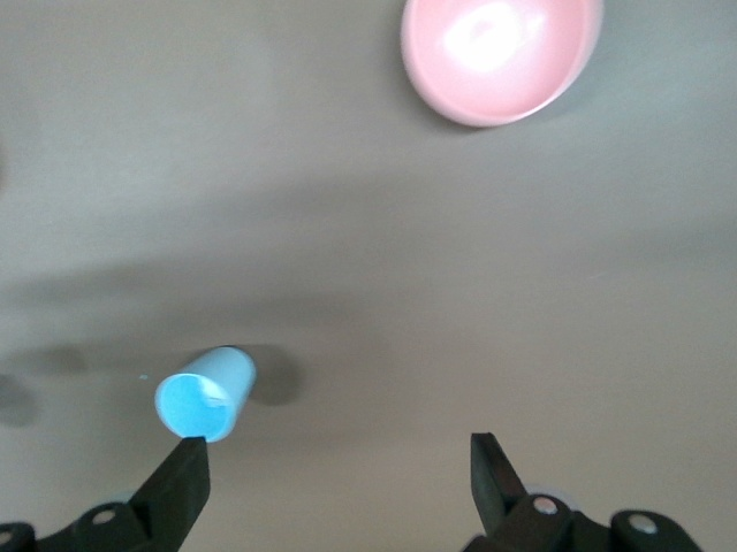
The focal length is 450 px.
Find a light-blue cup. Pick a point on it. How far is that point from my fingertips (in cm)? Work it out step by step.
Where the fingertips would meet: pixel (342, 439), depth ≈ 16.4 cm
Light-blue cup: pixel (200, 399), depth ≈ 44.1 cm
Ahead = object depth - fingertip depth = 44.1 - 16.4 = 27.7 cm
Right of the fingertips ≈ -15.9 cm
Down from the fingertips ≈ 6.2 cm
Distance = √(ahead² + right² + down²) = √(27.7² + (-15.9)² + 6.2²) = 32.5 cm
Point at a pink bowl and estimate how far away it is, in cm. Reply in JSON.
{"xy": [487, 62], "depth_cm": 36.5}
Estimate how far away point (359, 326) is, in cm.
46.3
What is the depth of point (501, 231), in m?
0.414
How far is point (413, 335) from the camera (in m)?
0.458
